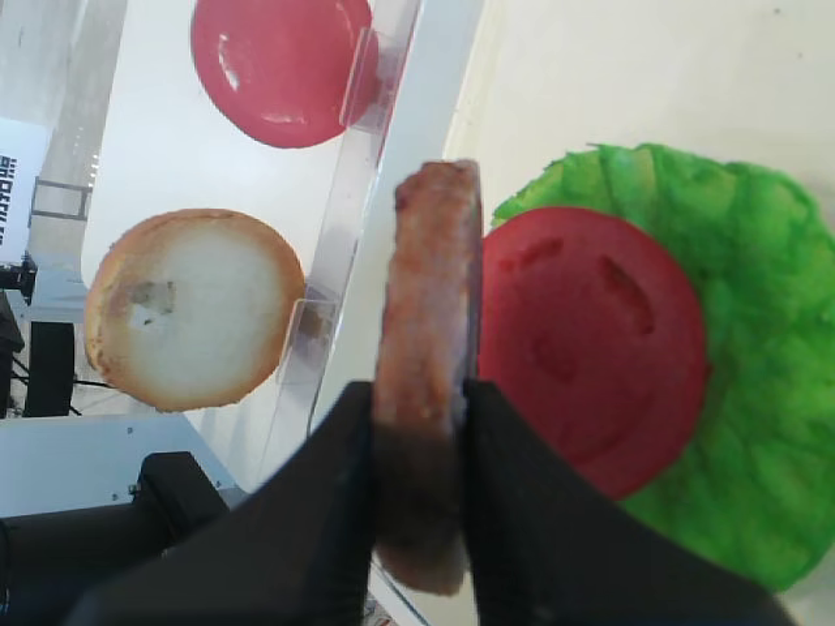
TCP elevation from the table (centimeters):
9.2
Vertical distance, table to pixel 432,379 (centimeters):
10.7
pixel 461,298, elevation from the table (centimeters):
10.1
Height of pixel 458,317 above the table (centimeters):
10.2
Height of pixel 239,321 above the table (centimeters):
4.0
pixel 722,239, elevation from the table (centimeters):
2.0
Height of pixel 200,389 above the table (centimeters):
5.2
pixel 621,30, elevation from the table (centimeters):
0.0
